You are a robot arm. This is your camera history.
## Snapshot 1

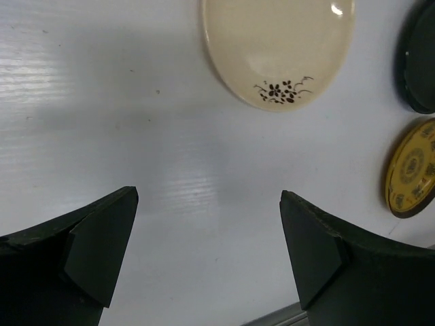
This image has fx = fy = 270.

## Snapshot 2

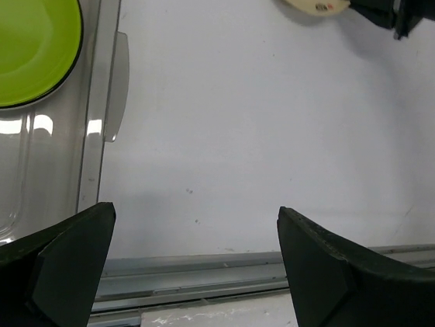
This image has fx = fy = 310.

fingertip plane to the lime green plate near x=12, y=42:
186 mm
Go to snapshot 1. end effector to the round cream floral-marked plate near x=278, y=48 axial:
153 mm
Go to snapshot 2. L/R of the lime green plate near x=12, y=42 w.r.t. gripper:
left
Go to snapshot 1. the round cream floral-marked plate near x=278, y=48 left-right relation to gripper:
right
